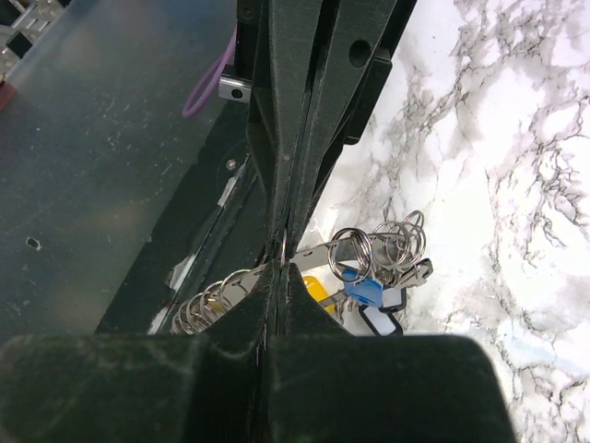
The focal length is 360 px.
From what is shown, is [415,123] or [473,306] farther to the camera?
[415,123]

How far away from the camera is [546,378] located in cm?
26.9

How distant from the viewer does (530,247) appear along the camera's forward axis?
1.013 feet

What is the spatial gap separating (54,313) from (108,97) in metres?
0.29

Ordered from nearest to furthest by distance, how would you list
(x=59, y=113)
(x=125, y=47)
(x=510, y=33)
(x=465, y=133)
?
(x=465, y=133) < (x=510, y=33) < (x=59, y=113) < (x=125, y=47)

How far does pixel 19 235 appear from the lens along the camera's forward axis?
41.6cm

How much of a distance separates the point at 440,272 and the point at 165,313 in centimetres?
25.6

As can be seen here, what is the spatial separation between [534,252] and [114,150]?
463 mm

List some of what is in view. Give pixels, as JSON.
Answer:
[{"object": "keyring", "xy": [221, 291]}]

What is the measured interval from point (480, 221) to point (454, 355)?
331 millimetres

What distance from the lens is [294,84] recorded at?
12.6 centimetres

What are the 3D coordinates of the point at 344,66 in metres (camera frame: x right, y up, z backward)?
(0.017, 0.056, -0.129)

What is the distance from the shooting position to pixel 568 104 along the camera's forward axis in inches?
14.04

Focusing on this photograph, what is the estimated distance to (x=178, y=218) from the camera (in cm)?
38.5

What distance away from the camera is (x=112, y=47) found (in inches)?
20.79

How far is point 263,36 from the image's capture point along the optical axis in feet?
0.48

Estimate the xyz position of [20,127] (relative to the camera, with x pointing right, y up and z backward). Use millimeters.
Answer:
(-380, 131, -492)
